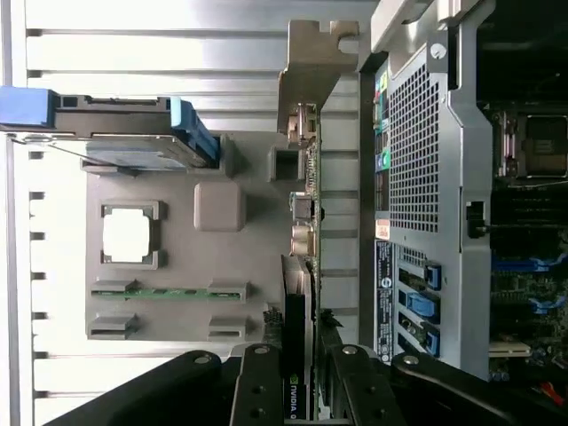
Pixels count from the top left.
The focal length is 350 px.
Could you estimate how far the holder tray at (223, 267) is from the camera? 13.7 in.
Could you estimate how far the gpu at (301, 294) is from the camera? 5.4 in.
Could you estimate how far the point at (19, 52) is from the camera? 13.7 in.
